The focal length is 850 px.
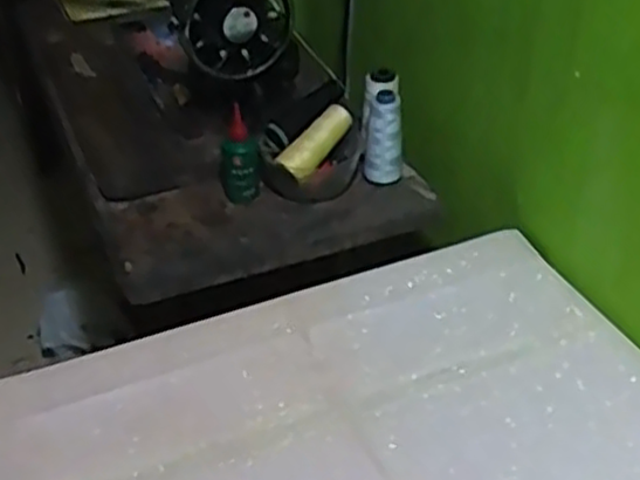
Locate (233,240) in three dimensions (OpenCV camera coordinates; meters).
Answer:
(-0.100, 0.001, 0.973)

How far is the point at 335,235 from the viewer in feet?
3.29

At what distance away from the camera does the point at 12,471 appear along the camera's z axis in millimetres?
715

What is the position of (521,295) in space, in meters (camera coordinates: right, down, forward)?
(0.206, 0.057, 0.877)

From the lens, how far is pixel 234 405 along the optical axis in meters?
0.76

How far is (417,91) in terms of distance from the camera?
1.14 meters

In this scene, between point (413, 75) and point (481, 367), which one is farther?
point (413, 75)

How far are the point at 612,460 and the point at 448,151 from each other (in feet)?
1.54

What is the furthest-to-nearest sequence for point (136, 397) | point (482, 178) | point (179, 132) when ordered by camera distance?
point (179, 132)
point (482, 178)
point (136, 397)

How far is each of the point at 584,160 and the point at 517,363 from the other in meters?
0.22

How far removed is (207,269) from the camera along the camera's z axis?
938 mm

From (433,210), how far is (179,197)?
1.035ft

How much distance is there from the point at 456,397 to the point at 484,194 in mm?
325

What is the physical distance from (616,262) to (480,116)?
27.0 cm

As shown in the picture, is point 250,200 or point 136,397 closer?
point 136,397

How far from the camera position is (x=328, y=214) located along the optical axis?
3.330 ft

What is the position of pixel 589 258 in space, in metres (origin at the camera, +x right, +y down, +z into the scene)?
(0.274, 0.019, 0.876)

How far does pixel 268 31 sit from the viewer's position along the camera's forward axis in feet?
3.51

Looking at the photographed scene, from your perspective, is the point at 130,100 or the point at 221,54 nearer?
the point at 221,54

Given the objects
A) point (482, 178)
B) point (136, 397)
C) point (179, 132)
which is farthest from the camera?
point (179, 132)

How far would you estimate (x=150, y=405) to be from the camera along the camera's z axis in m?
0.77

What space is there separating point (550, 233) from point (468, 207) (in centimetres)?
13.8

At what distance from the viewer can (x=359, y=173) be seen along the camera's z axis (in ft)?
3.47
